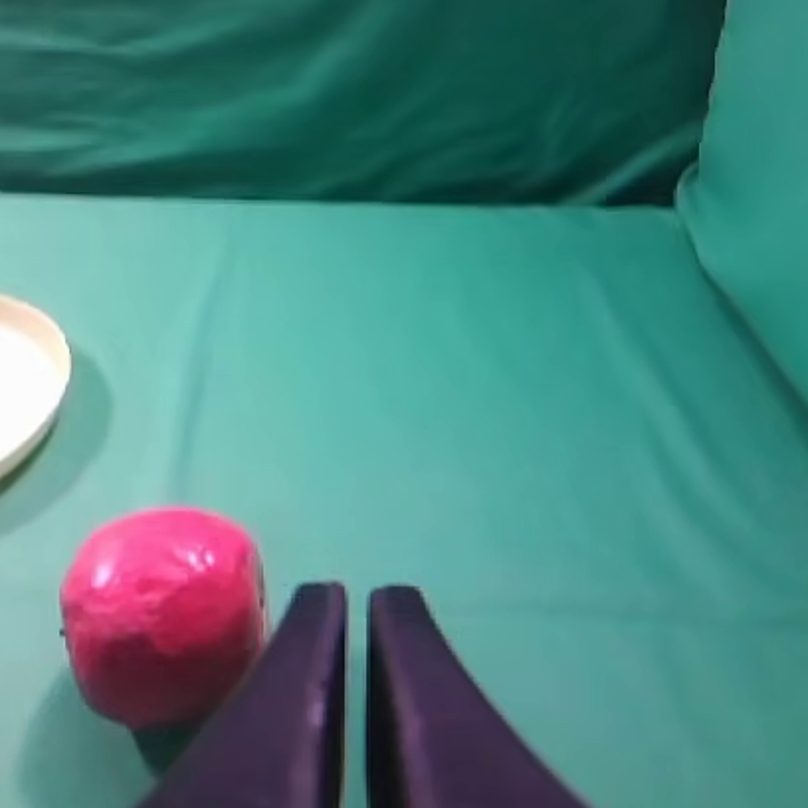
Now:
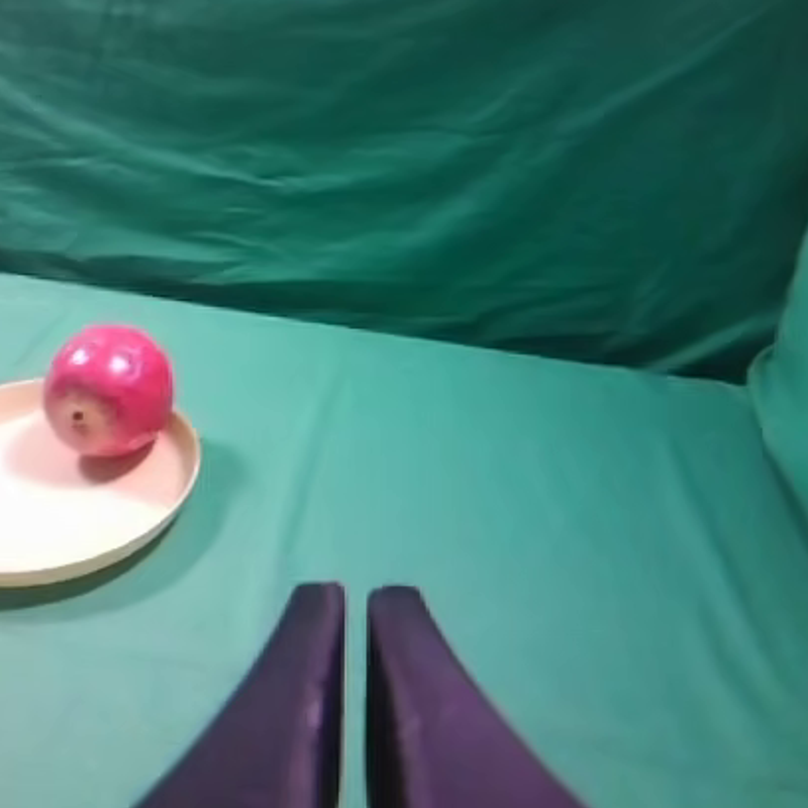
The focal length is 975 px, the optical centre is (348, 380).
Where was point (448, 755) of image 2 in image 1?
on the gripper
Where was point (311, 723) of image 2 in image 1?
on the gripper
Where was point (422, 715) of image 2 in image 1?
on the gripper
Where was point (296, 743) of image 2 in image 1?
on the gripper
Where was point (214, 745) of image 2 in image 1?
on the gripper
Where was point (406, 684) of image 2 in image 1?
on the gripper
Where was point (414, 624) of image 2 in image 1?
on the gripper
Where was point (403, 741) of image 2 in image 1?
on the gripper
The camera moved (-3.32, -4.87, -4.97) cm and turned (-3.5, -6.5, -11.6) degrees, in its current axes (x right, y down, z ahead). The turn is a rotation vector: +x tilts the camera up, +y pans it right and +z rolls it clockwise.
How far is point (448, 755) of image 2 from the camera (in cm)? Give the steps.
In image 1: it moves with the camera, so can't triangulate
Depth ≈ 8.0 cm
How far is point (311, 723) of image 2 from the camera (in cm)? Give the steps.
In image 1: it moves with the camera, so can't triangulate
Depth ≈ 8.5 cm
